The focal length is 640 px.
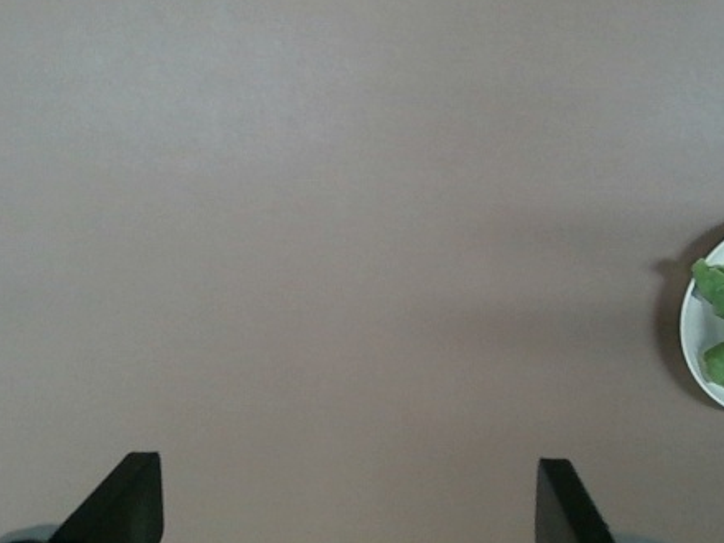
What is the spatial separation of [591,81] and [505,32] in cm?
9.0

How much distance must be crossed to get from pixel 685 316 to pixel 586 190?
0.148 metres

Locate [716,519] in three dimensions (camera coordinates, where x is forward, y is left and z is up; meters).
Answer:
(0.639, -0.362, -0.253)

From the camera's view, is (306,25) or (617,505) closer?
(306,25)

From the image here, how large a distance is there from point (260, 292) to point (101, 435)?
225 millimetres

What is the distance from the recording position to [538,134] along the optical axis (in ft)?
1.892

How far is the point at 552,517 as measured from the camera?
13.3cm

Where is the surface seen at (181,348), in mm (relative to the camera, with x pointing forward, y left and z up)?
(638, 177, -75)

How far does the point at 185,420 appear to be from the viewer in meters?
0.653

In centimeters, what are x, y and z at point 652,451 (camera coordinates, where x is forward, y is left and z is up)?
(63.0, -29.1, -18.1)

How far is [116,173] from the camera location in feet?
1.997

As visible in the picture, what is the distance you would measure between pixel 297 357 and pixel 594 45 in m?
0.405

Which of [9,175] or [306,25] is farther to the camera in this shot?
[9,175]

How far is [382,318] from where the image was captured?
62.0 cm

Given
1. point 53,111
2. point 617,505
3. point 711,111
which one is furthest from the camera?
point 617,505

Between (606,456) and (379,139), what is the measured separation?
1.270 feet

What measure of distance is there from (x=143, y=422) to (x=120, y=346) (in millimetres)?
81

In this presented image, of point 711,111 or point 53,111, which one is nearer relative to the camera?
point 711,111

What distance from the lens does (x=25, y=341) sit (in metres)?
0.647

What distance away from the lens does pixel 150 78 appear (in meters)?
0.589

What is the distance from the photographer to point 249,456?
0.656 meters

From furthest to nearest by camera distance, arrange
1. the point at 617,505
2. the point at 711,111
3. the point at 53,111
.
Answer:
the point at 617,505, the point at 53,111, the point at 711,111

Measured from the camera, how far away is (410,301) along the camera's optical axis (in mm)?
615
